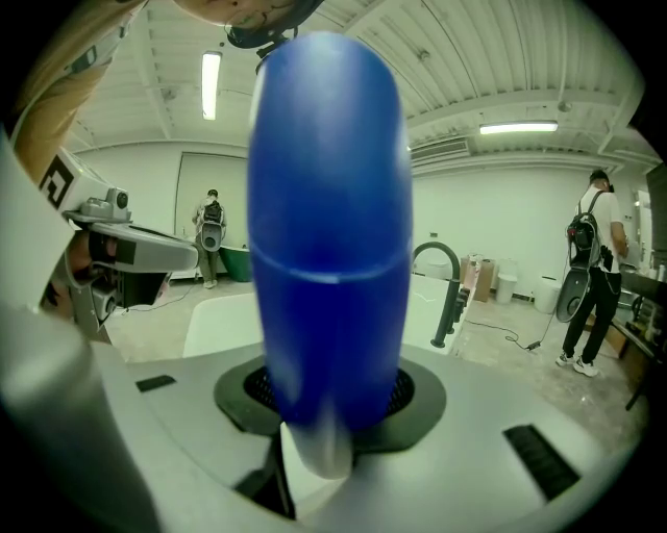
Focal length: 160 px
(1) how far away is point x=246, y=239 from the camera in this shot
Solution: 128.7 inches.
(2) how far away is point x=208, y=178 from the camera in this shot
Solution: 98.9 inches.
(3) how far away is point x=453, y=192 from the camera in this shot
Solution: 108.0 inches.
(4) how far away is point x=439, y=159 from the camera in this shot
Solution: 97.6 inches.
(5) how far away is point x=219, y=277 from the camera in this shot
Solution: 108.8 inches.
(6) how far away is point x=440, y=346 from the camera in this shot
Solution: 14.2 inches.
